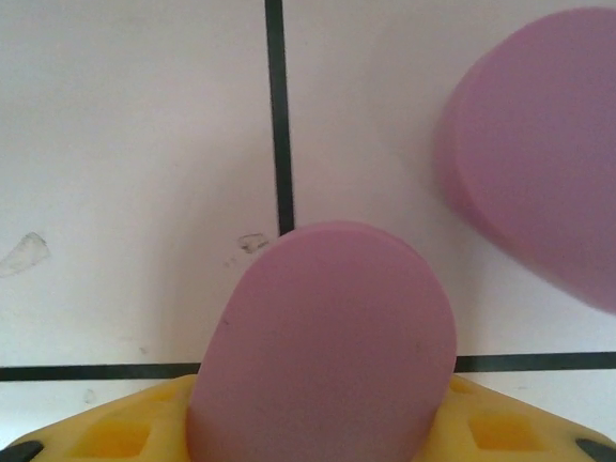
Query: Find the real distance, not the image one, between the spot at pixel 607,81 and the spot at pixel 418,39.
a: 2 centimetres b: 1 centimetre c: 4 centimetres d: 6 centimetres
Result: c
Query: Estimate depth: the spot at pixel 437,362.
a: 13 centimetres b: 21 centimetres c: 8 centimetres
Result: c
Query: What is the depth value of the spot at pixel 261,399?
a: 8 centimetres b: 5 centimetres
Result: a
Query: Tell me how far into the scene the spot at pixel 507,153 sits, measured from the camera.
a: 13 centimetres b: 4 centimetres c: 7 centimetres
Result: c
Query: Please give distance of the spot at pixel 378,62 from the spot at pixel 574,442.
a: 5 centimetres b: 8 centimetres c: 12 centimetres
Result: b
